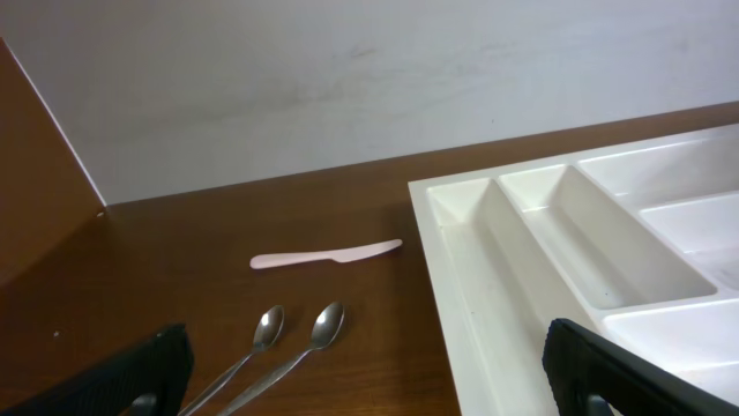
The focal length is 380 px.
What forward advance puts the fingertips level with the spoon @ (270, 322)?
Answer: 7.2 in
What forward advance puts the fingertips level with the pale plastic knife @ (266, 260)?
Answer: 11.5 in
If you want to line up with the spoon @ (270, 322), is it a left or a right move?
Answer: left
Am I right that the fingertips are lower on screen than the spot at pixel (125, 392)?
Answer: no
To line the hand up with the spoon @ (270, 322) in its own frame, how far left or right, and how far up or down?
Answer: left by 3.5 in, down by 6.5 in
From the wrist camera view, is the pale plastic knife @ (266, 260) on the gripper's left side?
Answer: yes
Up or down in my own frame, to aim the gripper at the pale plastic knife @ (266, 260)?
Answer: down
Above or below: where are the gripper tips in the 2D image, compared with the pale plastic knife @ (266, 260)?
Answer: below
